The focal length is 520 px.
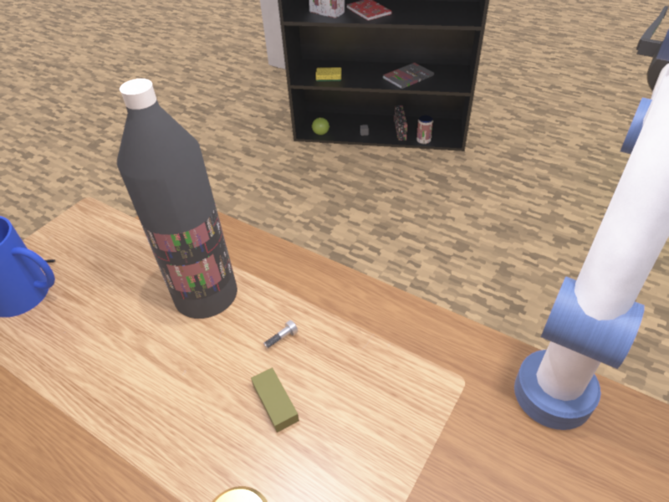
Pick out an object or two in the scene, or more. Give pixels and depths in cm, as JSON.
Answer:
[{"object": "bolt", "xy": [282, 334], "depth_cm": 65.5}, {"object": "mug", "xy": [20, 274], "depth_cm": 68.3}, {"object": "block", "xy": [275, 400], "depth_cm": 58.7}, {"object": "bottle", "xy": [175, 205], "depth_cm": 55.7}]

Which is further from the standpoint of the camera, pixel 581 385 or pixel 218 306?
pixel 218 306

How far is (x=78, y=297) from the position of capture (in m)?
0.729

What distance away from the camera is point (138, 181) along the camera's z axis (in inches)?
20.94

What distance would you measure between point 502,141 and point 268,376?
87.75 inches

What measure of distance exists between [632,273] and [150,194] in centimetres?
46.0

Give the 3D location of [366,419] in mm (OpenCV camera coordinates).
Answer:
(36, 189, 585)

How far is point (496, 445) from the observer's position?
55.9 cm

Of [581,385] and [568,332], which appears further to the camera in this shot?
[581,385]

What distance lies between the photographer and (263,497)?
40.4 cm

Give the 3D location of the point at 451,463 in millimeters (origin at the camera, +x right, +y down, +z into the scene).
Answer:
(122, 223, 548)

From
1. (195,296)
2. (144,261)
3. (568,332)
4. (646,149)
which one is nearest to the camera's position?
(646,149)

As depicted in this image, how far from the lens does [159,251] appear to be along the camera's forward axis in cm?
61.0

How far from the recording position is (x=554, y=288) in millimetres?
1885

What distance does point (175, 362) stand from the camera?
648mm

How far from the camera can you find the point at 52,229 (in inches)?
32.74

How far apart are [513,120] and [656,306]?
1.232m

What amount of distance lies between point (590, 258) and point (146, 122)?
434mm
